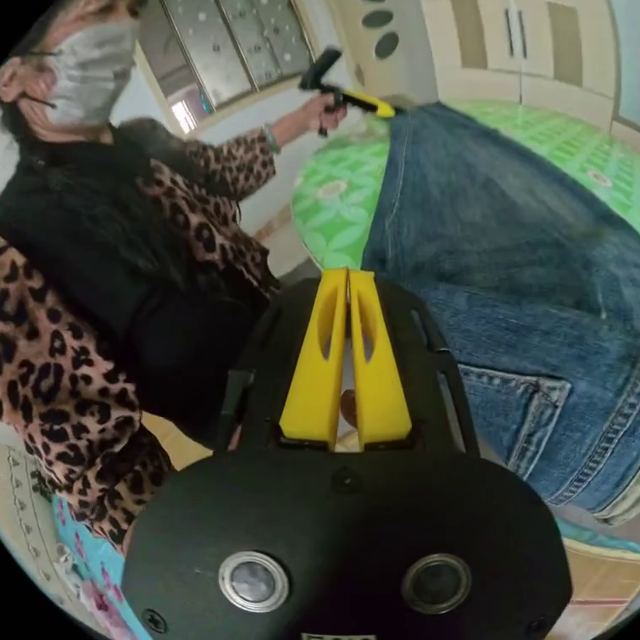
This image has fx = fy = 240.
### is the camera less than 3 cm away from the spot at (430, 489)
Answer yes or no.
No

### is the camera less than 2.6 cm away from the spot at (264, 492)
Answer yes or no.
No

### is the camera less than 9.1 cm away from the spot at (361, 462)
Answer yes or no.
Yes

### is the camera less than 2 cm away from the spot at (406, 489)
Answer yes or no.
No

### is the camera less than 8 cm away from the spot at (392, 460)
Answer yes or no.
Yes

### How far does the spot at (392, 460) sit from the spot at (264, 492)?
0.031 m

